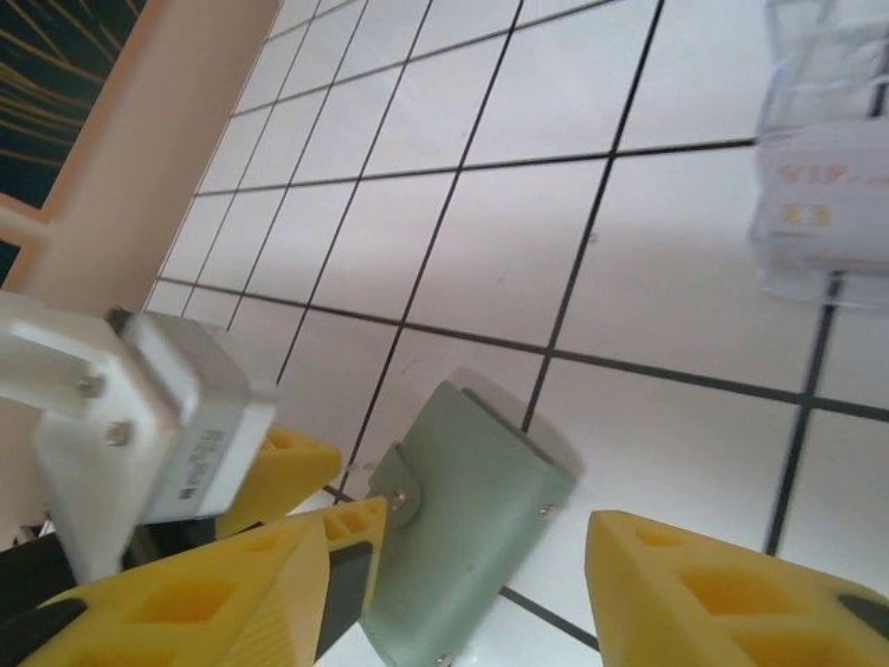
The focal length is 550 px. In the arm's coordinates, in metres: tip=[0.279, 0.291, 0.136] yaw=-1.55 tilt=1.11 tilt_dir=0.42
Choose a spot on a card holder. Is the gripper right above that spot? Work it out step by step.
Card holder: at (472, 514)
Going straight down, the gripper lands at: (692, 586)
Offset right in the image ≈ -0.074 m
Offset up in the image ≈ 0.032 m
Image right, in the arm's axes = (cos(yaw), sin(yaw)) = (cos(-1.55), sin(-1.55)) = (0.021, -1.000)
Image up, in the arm's axes = (-sin(yaw), cos(yaw)) = (1.000, 0.021)
Move = offset right × image right + offset up × image up = -0.074 × (0.021, -1.000) + 0.032 × (1.000, 0.021) = (0.030, 0.075) m
Target = tip + move = (0.279, 0.291) + (0.030, 0.075) = (0.309, 0.366) m
Length of the move = √(0.030² + 0.075²) = 0.081 m
Lined up (within 0.02 m)? 0.081 ≥ 0.02, so no
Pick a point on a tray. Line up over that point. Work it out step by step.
Tray: at (820, 167)
Going straight down, the gripper lands at: (692, 586)
Offset right in the image ≈ 0.074 m
Offset up in the image ≈ 0.098 m
Image right, in the arm's axes = (cos(yaw), sin(yaw)) = (cos(-1.55), sin(-1.55)) = (0.021, -1.000)
Image up, in the arm's axes = (-sin(yaw), cos(yaw)) = (1.000, 0.021)
Move = offset right × image right + offset up × image up = 0.074 × (0.021, -1.000) + 0.098 × (1.000, 0.021) = (0.100, -0.072) m
Target = tip + move = (0.279, 0.291) + (0.100, -0.072) = (0.379, 0.219) m
Length of the move = √(0.100² + (-0.072)²) = 0.123 m
Lined up to begin with (within 0.02 m)? 0.123 ≥ 0.02, so no
